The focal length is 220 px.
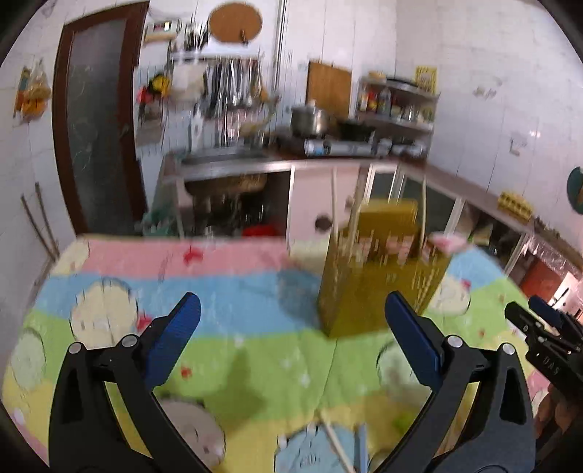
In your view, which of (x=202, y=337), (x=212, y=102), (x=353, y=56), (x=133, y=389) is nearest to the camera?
(x=133, y=389)

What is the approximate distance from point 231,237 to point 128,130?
96.4 centimetres

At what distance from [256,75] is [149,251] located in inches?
51.74

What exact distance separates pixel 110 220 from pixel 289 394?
1.624m

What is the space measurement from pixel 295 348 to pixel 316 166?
39.04 inches

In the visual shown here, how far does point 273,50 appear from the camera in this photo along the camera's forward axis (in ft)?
3.812

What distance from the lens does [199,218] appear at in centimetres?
149.7

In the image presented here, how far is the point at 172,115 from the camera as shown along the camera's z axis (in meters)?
1.104

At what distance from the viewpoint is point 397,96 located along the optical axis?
157.4 centimetres

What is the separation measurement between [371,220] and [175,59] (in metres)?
1.356

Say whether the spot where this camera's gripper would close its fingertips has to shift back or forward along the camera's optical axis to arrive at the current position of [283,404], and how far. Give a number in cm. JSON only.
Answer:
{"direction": "forward", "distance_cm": 6.0}

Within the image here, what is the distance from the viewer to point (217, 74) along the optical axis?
3.448ft

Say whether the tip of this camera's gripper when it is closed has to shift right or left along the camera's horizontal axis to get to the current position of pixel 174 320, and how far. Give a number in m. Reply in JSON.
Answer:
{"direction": "left", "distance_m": 0.049}

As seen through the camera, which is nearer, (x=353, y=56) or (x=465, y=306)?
(x=465, y=306)

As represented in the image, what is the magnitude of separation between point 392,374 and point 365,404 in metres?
0.055

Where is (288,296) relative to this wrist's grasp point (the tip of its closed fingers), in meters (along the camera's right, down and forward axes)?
(-0.004, 0.062, 0.198)

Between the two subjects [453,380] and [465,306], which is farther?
[465,306]

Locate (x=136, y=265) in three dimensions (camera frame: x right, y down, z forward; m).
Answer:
(-0.287, 0.062, 0.342)

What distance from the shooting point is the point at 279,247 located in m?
0.424

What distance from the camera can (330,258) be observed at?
26.9cm

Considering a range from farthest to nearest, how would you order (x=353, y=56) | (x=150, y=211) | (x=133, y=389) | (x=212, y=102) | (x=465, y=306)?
(x=353, y=56)
(x=150, y=211)
(x=212, y=102)
(x=465, y=306)
(x=133, y=389)

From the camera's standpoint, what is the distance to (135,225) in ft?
3.624

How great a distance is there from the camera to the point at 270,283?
346 mm

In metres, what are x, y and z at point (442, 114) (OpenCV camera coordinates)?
(1.333, -1.037, 1.453)

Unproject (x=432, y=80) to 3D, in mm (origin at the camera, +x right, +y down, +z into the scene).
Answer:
(1287, -1383, 1401)

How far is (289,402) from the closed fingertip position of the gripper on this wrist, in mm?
164

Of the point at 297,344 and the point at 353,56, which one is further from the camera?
the point at 353,56
